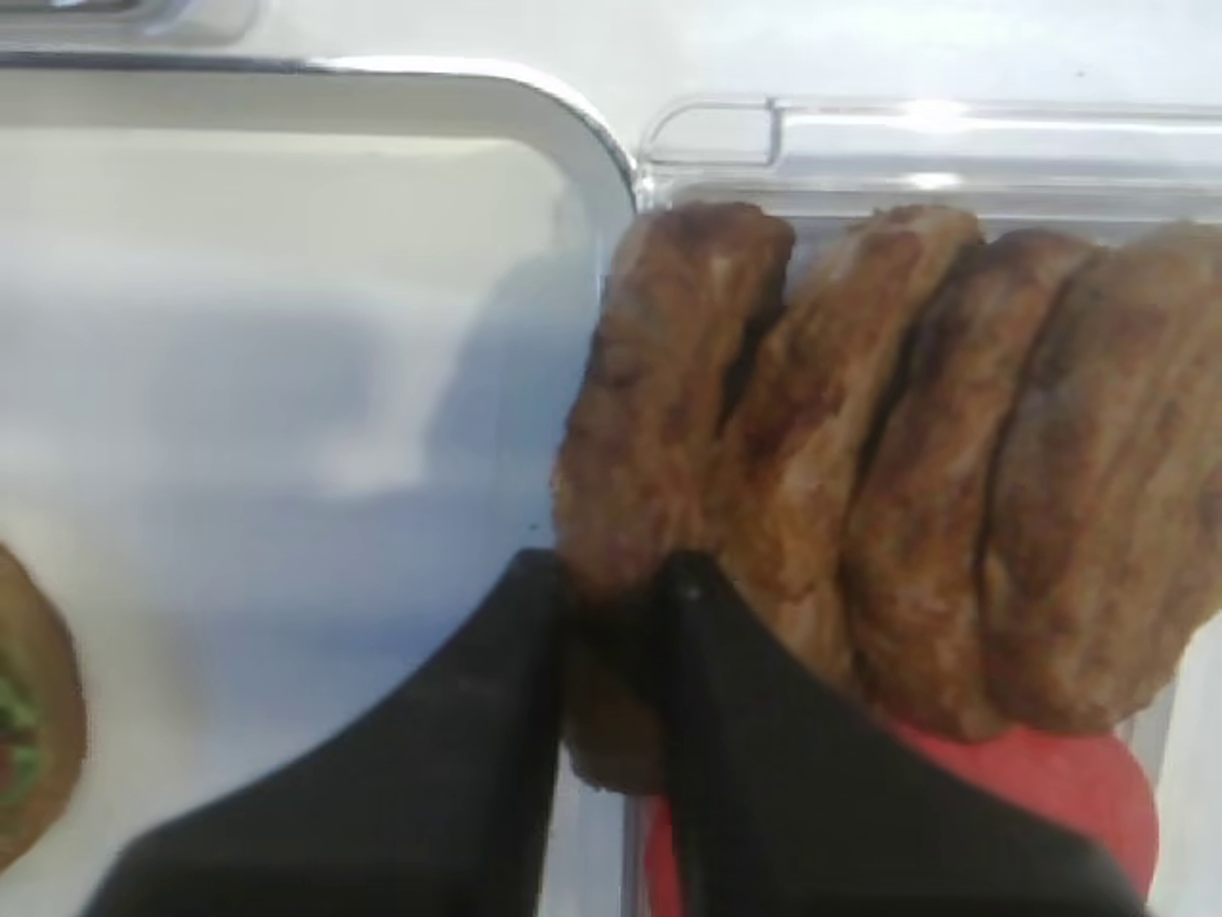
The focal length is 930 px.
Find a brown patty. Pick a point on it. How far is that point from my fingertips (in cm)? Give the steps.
Where the fingertips would meet: pixel (612, 620), depth ≈ 12.2 cm
Brown patty: pixel (919, 507), depth ≈ 13.9 cm
Forward = object depth − fingertip depth = 13.9 − 12.2 = 1.7 cm
Right of the fingertips ≈ 4.5 cm
Down from the fingertips ≈ -1.4 cm
Distance = √(forward² + right² + down²) = √(1.7² + 4.5² + (-1.4)²) = 5.0 cm
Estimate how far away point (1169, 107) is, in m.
0.184
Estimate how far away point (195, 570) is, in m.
0.205
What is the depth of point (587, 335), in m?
0.194
